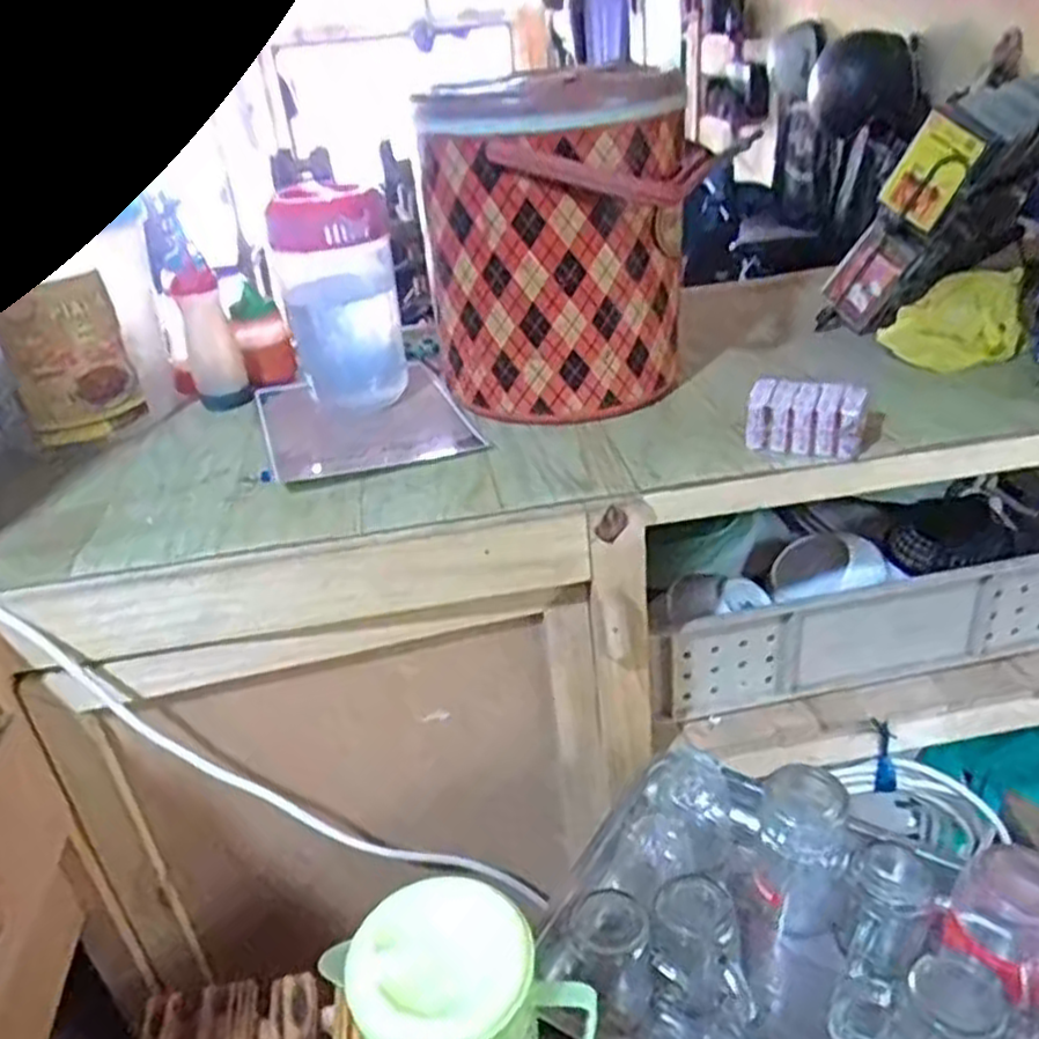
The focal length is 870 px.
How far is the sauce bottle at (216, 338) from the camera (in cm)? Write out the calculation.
Edge pixels: (185, 271), (231, 409)
True size: about 17.2 cm
Size in the image = sqrt((231 - 185)^2 + (409 - 271)^2) = 145 px
Distance = focal length * true size / size in the image = 870 * 17.2 / 145 = 103.2 cm
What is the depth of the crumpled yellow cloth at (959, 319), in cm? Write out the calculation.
Edge pixels: (875, 336), (1023, 324)
True size: about 16.8 cm
Size in the image = sqrt((1023 - 875)^2 + (336 - 324)^2) = 148 px
Distance = focal length * true size / size in the image = 870 * 16.8 / 148 = 98.8 cm
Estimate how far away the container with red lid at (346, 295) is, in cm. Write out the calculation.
Edge pixels: (321, 184), (350, 409)
True size: about 25.8 cm
Size in the image = sqrt((350 - 321)^2 + (409 - 184)^2) = 227 px
Distance = focal length * true size / size in the image = 870 * 25.8 / 227 = 98.9 cm
